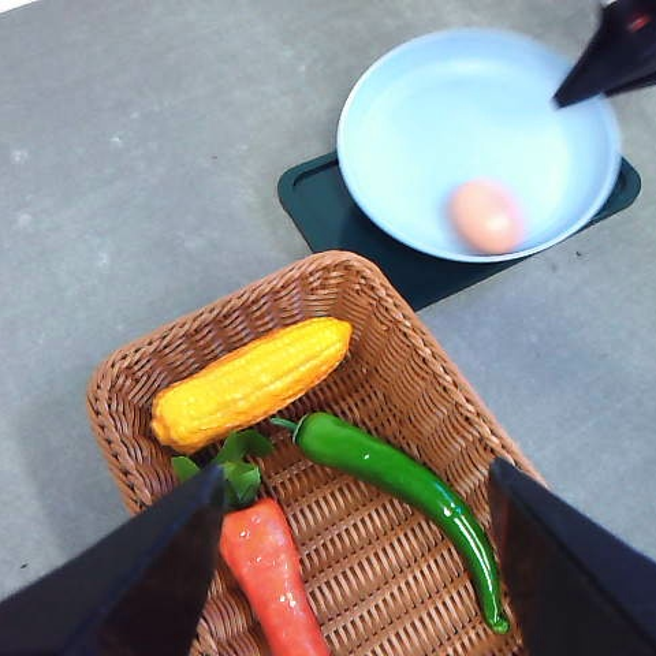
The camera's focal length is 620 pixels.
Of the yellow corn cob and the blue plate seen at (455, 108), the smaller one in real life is the yellow corn cob.
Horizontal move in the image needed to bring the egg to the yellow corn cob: left.
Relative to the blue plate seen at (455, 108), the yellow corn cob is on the left in the image.
